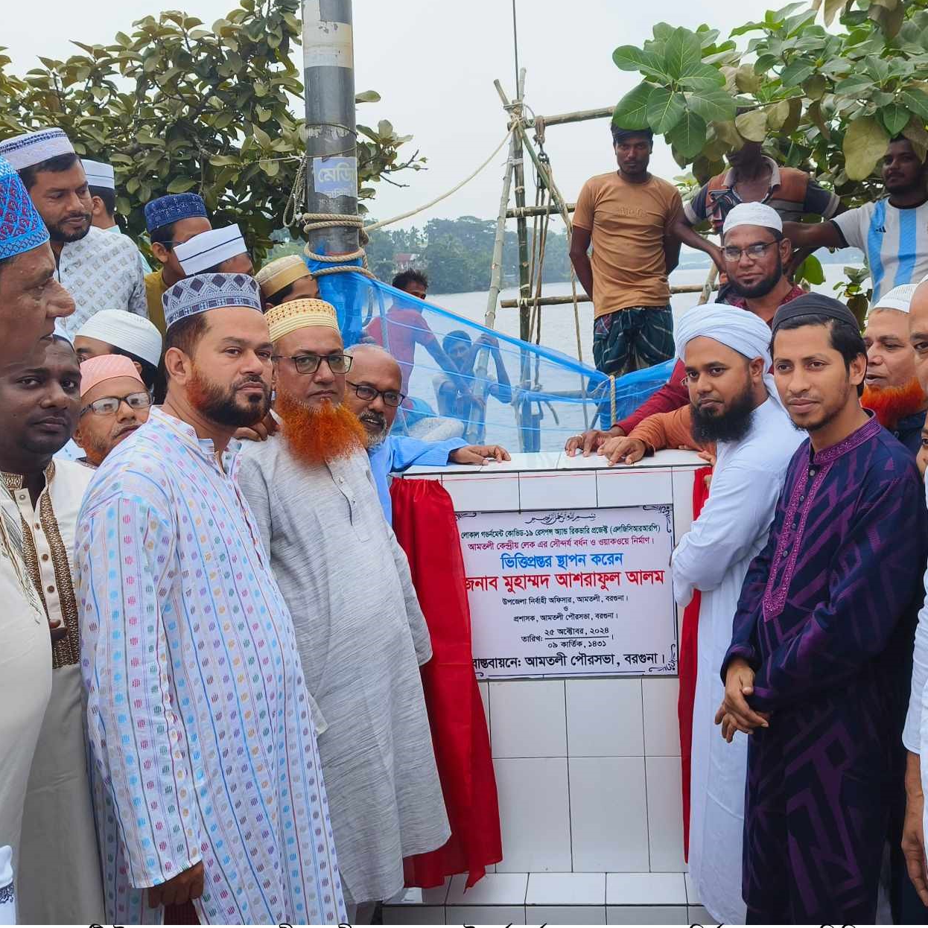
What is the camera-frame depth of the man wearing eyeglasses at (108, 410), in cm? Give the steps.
Edge pixels: (106, 354), (97, 467)
Physical size across the view: about 34.6 cm
Size in pixels = sqrt((106 - 97)^2 + (467 - 354)^2) = 113 px
Focal length: about 1100 px
Depth = focal length * physical size / size in pixels = 1100 * 34.6 / 113 = 336.8 cm
